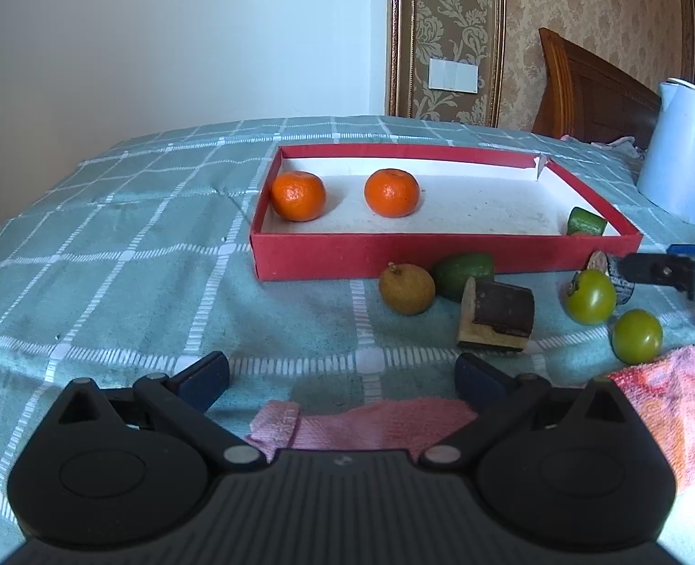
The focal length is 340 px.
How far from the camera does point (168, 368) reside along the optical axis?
0.150 meters

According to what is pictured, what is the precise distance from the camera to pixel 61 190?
0.363 meters

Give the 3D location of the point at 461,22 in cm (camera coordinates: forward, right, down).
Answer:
(71.9, 32.5, -72.6)

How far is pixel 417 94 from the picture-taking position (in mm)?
817

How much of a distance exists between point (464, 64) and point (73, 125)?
3.589 feet

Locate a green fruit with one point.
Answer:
[465, 268]

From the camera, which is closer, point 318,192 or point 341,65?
point 318,192

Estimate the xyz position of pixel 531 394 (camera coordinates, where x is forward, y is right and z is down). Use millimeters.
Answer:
(83, 52, 32)

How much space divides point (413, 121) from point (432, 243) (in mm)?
510

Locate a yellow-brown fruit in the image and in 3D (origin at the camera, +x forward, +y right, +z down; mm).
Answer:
(407, 288), at (177, 31, 3)

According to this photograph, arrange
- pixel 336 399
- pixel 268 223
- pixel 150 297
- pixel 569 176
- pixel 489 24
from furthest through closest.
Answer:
1. pixel 489 24
2. pixel 569 176
3. pixel 268 223
4. pixel 150 297
5. pixel 336 399

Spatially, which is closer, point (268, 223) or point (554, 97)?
point (268, 223)

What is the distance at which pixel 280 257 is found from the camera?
7.71 inches

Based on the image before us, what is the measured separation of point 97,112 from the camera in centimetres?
62.6

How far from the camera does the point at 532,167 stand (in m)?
0.361

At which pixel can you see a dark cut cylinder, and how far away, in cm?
[497, 314], 15.0 cm

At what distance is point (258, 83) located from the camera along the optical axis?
750 mm

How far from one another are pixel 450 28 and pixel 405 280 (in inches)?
36.31

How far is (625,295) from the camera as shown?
0.585ft

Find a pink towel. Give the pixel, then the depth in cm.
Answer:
(379, 423), 11.9 cm

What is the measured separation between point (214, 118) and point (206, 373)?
2.760ft

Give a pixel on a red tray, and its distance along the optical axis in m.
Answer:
(444, 257), 0.200 m
